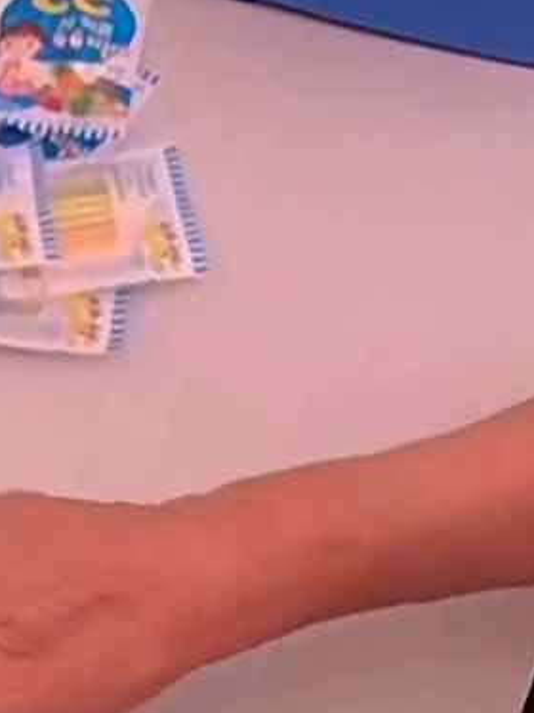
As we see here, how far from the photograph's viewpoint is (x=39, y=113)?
46.2 cm

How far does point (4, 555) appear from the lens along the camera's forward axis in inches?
11.62

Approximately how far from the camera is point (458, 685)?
0.463 m

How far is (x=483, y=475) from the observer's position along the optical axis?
12.34 inches

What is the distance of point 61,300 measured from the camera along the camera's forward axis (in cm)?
43.0

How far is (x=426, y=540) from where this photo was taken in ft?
1.022

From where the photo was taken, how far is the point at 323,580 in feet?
0.986

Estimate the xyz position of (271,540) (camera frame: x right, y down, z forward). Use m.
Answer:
(0.001, 0.048, 0.299)

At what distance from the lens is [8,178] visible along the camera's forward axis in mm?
449

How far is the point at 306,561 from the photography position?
0.297 m

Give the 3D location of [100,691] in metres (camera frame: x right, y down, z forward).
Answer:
(-0.040, 0.081, 0.282)

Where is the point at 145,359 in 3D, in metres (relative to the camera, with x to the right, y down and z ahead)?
(-0.045, 0.001, 0.437)

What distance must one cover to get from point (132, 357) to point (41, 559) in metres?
0.149
